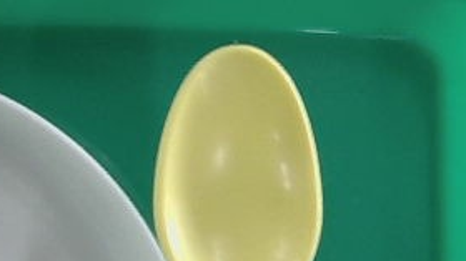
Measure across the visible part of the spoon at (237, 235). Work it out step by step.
Actual span ≈ 3.2 cm
Edge pixels: (157, 235), (320, 235)
Apparent span = 320 − 157 = 163 px
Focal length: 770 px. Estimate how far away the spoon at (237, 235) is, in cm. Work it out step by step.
Distance = focal length × actual span / apparent span = 770 × 3.2 / 163 = 15.1 cm
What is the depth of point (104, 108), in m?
0.221
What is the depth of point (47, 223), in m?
0.206
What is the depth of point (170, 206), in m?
0.155
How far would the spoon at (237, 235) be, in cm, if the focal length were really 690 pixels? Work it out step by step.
Distance = focal length × actual span / apparent span = 690 × 3.2 / 163 = 13.5 cm
